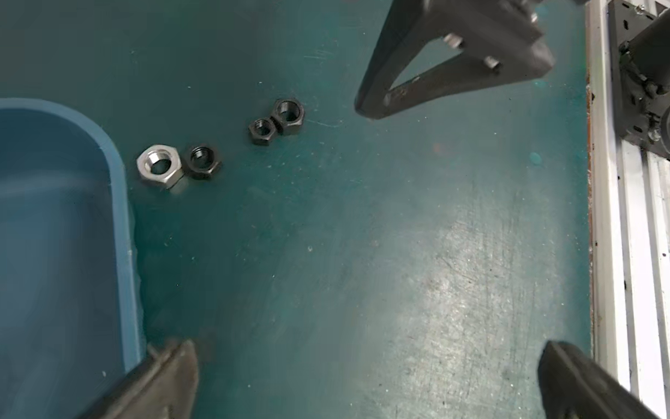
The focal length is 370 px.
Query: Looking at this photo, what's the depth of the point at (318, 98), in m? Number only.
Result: 0.283
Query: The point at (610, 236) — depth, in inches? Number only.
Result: 11.7
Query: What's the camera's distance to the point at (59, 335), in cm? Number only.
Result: 21.2
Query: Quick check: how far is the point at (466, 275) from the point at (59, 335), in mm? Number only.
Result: 242
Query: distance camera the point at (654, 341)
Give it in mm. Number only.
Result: 276
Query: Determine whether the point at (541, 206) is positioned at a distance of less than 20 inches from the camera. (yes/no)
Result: yes
